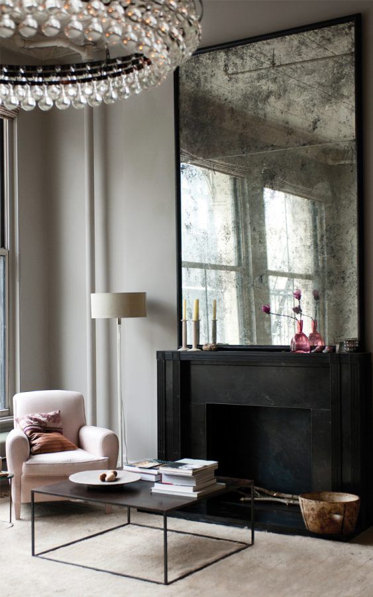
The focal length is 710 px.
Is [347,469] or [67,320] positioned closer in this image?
[347,469]

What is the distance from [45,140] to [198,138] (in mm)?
1674

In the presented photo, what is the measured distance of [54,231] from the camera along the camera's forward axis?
6.23m

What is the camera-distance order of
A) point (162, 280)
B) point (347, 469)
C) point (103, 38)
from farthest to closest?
point (162, 280) → point (347, 469) → point (103, 38)

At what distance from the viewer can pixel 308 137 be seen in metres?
4.84

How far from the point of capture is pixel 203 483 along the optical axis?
12.5ft

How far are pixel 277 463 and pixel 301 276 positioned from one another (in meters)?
1.33

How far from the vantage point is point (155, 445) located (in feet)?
18.2

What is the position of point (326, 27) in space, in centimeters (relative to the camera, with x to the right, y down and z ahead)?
(94, -183, 477)

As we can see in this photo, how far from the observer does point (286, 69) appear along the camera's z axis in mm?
4926

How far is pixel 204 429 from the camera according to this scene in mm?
5094

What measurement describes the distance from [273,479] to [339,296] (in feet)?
4.57

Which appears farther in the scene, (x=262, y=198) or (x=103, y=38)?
(x=262, y=198)

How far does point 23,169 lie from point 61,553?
3373 mm

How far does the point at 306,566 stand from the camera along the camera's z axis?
3703 millimetres

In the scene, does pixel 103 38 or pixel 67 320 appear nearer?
pixel 103 38

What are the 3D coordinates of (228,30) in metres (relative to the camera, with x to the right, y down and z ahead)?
(0.31, -1.95, 5.16)

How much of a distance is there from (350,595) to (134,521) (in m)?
1.76

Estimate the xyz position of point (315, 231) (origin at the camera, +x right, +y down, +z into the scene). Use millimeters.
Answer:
(880, -458, 4812)

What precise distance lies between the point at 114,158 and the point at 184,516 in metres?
2.92

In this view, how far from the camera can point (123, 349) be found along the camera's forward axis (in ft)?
18.7

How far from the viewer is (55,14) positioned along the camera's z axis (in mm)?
2428

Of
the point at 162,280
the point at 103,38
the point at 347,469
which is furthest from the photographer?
the point at 162,280
